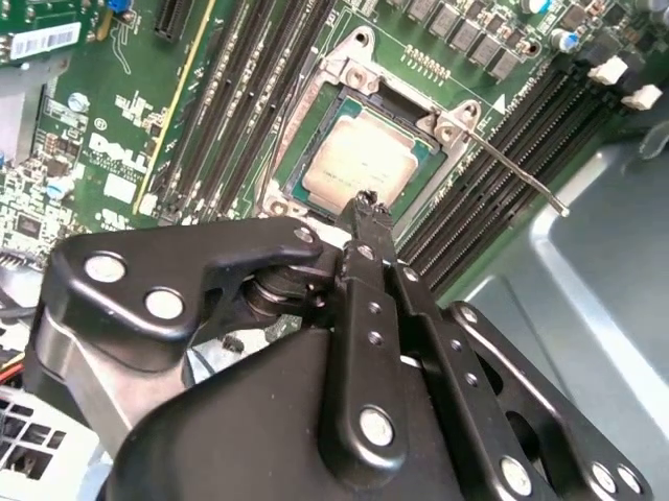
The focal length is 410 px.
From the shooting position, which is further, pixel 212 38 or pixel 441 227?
pixel 441 227

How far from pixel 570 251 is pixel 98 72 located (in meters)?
0.219

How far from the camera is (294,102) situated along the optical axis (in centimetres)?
17.7

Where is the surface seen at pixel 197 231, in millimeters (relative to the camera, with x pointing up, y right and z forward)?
(4, -30, 92)

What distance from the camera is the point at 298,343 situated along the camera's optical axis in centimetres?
8.1

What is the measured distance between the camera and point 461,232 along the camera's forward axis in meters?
0.213

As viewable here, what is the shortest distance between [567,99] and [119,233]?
0.180 m

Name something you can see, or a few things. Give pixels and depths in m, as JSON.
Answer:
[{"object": "cpu", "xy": [361, 166], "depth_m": 0.186}]

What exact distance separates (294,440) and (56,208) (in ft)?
0.664

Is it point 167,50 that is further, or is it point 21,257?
point 21,257

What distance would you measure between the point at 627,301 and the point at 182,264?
0.157m

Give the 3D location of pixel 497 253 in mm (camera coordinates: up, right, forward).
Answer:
(-3, 87, 220)

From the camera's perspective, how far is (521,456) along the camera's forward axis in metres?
0.071

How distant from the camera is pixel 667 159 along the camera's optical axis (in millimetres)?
163

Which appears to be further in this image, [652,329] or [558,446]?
[652,329]

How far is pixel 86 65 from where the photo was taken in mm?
169

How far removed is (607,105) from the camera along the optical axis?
174 millimetres

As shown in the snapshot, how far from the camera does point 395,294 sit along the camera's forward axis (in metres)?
0.119
